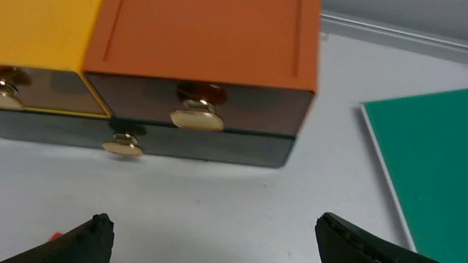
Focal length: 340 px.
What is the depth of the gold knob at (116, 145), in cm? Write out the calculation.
True size: about 3.4 cm
Endpoints: (102, 145), (137, 145)
Size in the image = 137 - 102 = 35 px
Distance = focal length * true size / size in the image = 340 * 3.4 / 35 = 33.0 cm
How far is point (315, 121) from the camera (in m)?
0.377
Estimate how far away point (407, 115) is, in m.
0.368
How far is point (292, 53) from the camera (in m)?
0.230
